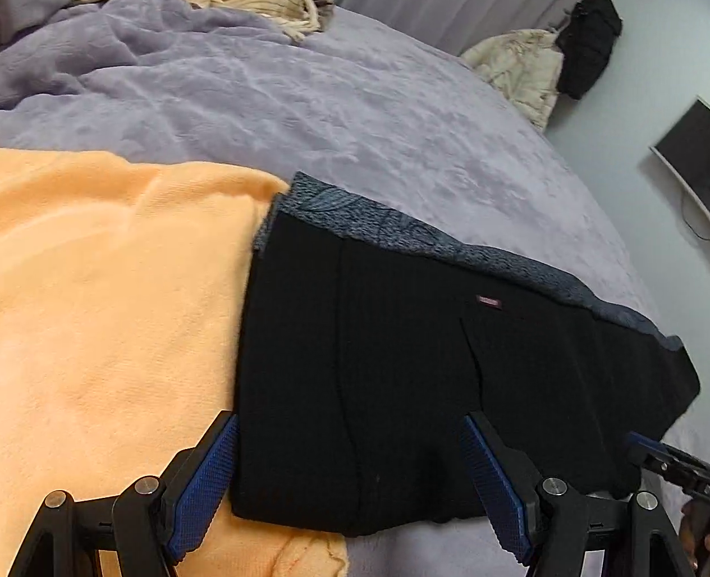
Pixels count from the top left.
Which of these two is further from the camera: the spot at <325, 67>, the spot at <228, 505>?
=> spot at <325, 67>
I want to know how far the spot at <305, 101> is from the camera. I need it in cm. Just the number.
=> 32.4
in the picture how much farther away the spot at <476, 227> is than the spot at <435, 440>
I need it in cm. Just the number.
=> 18.0
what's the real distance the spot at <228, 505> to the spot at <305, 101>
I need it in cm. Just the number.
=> 35.3
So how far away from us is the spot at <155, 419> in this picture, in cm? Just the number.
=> 10.9
